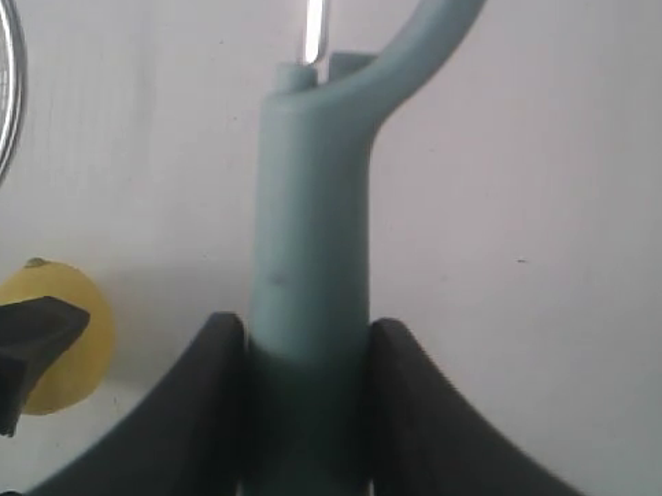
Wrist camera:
Q: Give the range difference of the peeler at pixel <307, 206> relative to the point at <502, 480>. Tell me briefly.
A: 2.9cm behind.
Q: Give the range difference of the point at <424, 311> relative to the point at <209, 466>. Tell me briefly.
A: 27.6cm behind.
Q: Give the range difference of the point at <113, 21> relative to the point at <389, 474>. Tell me briefly.
A: 22.7cm behind.
Q: Next, the distance between the point at <218, 428> and the peeler at pixel <307, 206>. Answer in a sentence.
A: It's about 3.4cm.
Q: Which has the larger depth value, the point at <218, 428> or the point at <392, 188>? Tell me briefly.
A: Farther: the point at <392, 188>
